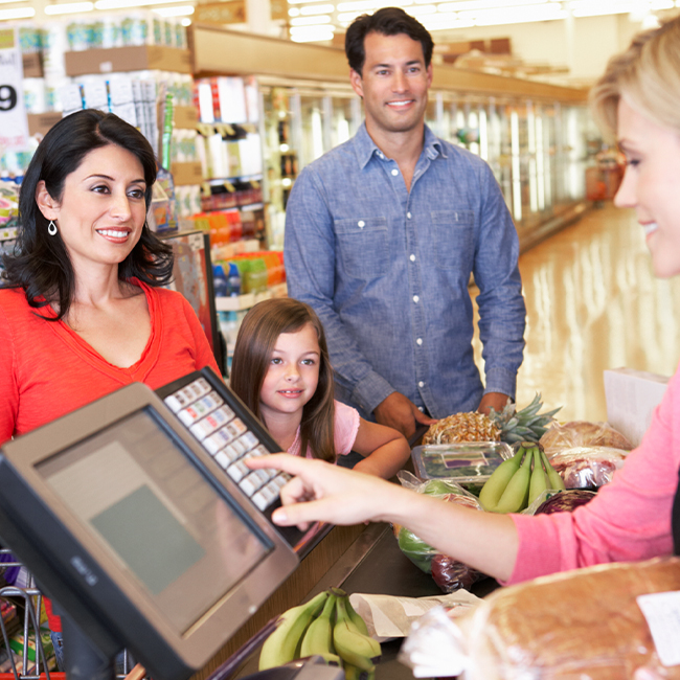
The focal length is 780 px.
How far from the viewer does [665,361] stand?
5953 mm

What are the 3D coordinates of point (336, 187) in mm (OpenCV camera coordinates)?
(-12, -515, 2637)

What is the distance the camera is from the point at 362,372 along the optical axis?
253cm

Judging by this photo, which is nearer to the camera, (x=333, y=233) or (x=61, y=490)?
(x=61, y=490)

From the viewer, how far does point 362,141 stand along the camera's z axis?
8.73ft

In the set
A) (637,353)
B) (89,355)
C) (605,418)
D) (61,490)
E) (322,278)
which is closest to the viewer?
(61,490)

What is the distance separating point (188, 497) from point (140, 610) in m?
0.15

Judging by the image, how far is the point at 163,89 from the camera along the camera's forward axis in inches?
122

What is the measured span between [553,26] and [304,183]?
20.7 metres

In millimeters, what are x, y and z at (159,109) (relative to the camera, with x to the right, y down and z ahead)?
(-709, -906, 3062)

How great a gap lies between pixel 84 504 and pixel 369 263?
2.00 metres

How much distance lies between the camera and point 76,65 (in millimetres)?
4016

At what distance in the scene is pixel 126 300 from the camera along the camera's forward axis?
185cm

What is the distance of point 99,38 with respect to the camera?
13.2ft

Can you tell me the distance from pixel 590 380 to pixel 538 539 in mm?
4777

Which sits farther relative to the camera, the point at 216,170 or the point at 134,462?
the point at 216,170

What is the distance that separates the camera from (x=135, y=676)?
1089 mm

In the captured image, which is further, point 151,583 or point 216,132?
point 216,132

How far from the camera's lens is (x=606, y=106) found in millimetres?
1090

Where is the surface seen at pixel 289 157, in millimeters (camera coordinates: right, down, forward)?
(-436, -1567, 6695)

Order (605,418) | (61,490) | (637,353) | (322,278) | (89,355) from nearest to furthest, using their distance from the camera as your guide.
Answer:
(61,490)
(89,355)
(322,278)
(605,418)
(637,353)

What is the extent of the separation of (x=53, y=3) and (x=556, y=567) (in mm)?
12457

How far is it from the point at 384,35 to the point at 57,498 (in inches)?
88.3
